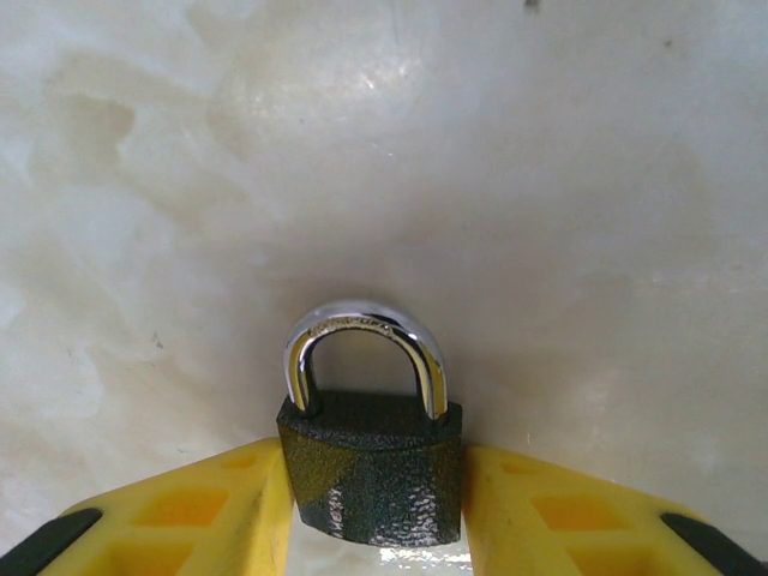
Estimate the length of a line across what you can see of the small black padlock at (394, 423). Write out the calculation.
True span ~ 3.3 cm
Opposite edges: (277, 423), (461, 423)
Span in pixels = 461 - 277 = 184 px
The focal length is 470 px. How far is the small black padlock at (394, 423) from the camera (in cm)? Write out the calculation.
Distance from the camera = focal length * true span / span in pixels = 470 * 3.3 / 184 = 8.4 cm
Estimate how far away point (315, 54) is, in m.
0.060
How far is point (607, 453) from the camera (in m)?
0.083
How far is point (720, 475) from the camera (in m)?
0.081
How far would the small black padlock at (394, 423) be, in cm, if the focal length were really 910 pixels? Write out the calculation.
Distance from the camera = focal length * true span / span in pixels = 910 * 3.3 / 184 = 16.3 cm
